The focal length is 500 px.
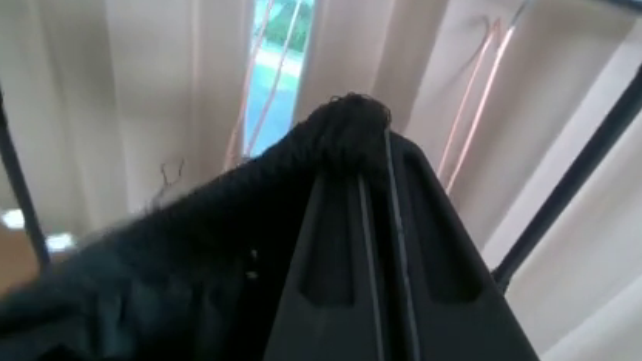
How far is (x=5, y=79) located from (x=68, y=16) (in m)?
0.291

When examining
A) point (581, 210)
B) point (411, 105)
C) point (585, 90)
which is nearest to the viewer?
point (585, 90)

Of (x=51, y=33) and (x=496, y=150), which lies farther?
(x=51, y=33)

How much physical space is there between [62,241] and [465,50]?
1302 mm

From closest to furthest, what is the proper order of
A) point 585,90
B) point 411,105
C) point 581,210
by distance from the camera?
point 585,90
point 411,105
point 581,210

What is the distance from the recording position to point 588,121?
633mm

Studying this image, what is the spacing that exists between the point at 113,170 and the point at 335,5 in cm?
70.0

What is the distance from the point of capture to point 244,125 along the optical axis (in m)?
0.872

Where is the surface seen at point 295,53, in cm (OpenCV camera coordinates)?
(-3.7, -18.7, 74.1)

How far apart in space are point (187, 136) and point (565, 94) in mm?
674

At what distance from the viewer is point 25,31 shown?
94.5 cm

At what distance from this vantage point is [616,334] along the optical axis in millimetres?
925

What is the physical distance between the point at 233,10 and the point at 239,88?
13.3 cm

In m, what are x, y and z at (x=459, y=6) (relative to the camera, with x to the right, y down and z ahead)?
(0.164, -0.205, 0.589)

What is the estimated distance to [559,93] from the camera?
2.090 ft

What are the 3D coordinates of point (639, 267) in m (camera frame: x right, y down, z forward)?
(0.494, 0.135, 0.768)

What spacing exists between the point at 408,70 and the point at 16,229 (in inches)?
52.98

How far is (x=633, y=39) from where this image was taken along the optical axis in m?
0.546

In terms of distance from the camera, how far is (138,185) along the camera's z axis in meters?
1.063

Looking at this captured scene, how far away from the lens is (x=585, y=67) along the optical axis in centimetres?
59.6

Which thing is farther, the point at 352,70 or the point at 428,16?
the point at 352,70

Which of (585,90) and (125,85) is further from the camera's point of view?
(125,85)

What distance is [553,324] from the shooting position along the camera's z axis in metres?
0.943
